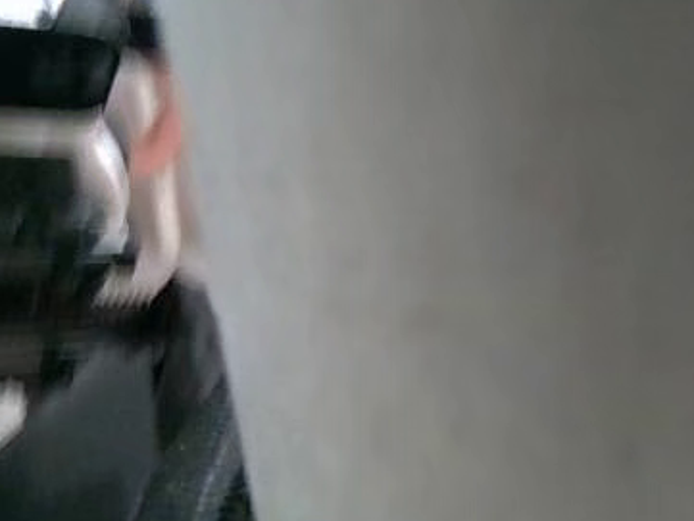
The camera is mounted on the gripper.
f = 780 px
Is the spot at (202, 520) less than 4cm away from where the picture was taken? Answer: No
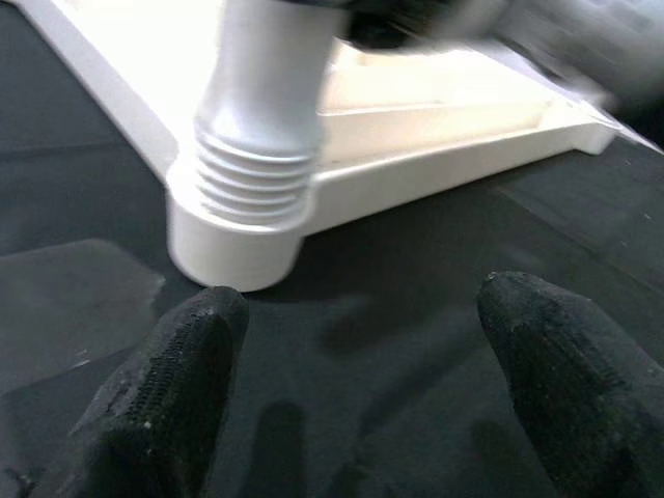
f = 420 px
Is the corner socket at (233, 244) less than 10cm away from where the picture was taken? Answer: No
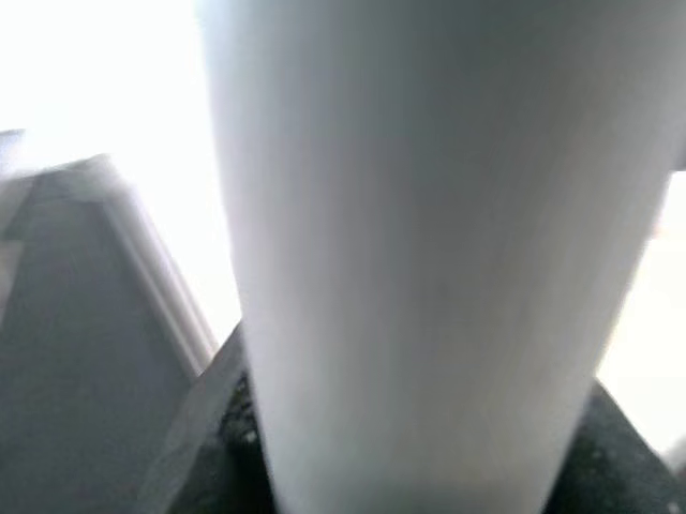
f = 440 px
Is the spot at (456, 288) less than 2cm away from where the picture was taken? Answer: No
